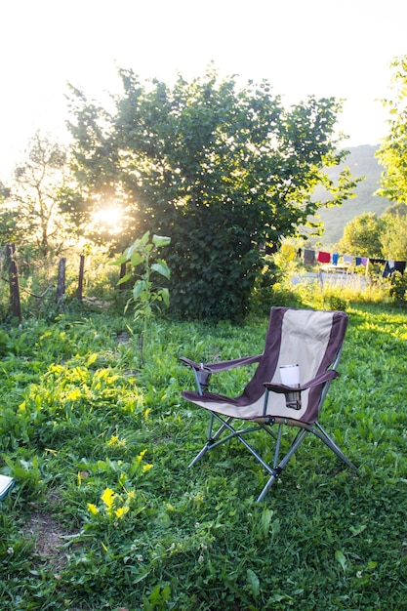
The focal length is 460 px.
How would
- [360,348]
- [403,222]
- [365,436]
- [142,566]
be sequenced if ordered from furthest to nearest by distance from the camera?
[403,222] → [360,348] → [365,436] → [142,566]

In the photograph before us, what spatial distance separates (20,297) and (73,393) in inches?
127

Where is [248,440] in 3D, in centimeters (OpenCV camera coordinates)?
(29, 87, 295)

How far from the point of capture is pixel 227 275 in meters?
6.98

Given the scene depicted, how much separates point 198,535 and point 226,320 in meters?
4.91

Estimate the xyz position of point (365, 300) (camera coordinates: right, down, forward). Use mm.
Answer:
(4019, -133, 11359)

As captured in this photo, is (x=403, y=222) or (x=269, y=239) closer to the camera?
(x=269, y=239)

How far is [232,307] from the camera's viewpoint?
6.97 metres

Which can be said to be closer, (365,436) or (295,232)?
(365,436)

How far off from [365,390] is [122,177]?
4.72 meters

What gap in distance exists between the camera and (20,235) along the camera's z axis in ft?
42.5

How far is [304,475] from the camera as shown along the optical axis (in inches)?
99.6

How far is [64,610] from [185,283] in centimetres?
553

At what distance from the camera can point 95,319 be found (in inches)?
234

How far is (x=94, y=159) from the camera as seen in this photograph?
7164 millimetres

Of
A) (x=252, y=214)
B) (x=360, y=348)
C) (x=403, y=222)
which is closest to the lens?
(x=360, y=348)

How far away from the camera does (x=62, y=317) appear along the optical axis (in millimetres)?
5539

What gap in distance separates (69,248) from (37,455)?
6.94 metres

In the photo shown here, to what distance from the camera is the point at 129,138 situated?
22.5 feet

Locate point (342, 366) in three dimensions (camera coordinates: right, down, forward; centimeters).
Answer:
(141, 62, 465)

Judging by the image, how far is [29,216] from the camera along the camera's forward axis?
1303 cm

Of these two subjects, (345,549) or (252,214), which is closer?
(345,549)

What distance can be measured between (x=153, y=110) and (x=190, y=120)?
64cm
